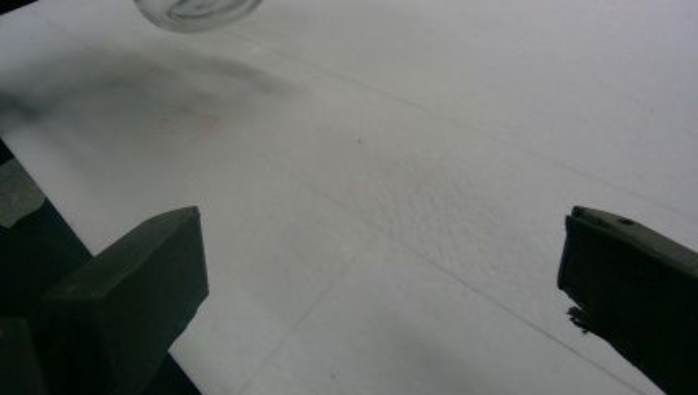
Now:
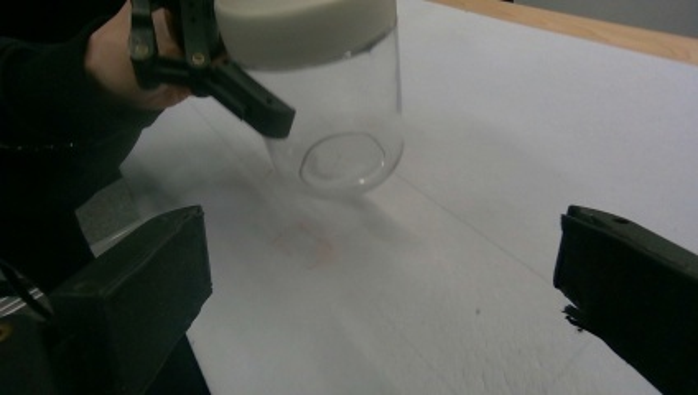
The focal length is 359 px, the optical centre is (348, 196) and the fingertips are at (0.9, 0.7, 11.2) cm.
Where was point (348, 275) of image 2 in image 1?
[237, 138]
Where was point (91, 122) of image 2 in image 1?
out of view
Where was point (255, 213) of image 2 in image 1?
[137, 105]
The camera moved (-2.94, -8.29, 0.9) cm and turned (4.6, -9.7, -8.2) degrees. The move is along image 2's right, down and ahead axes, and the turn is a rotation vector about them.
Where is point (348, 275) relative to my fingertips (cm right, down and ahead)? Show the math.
Same point in image 1: (237, 138)
Lens distortion: small
With the camera's turn undone = (237, 138) rotated by (-4.6, 9.7, 8.2) degrees = (308, 158)
Parallax in y = 158 - 275 = -117 px
Pixels from centre = 158 - 196 = -38 px
Depth = (focal length × move down - pixels from centre × move ahead) / parallax = (359 × (-8.29) - (-38) × 0.9) / (-117) = (-2976.11 - (-34.2)) / (-117) = -2941.91 / (-117) = 25.1 cm
Right of the camera = (x - centre x) × depth / focal length = (348 - 348) × 25.1 / 359 = 0.0 cm
Down from the camera = (y - centre y) × depth / focal length = (275 - 196) × 25.1 / 359 = 5.5 cm
Offset = (right, down, depth) - fingertips = (0.0, 5.5, 25.1) - (0.9, 0.7, 11.2) = (-0.9, 4.8, 13.9) cm
Between the fingers? no
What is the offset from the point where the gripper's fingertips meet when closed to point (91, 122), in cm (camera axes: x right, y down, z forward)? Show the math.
Same point in image 1: out of view, so can't triangulate
Depth ≈ 27.0 cm
Right of the camera ≈ -19.5 cm
Down from the camera ≈ -5.7 cm
Offset = (right, down, depth) - fingertips = (-19.5, -5.7, 27.0) - (0.9, 0.7, 11.2) = (-20.4, -6.4, 15.8) cm
Between the fingers? no
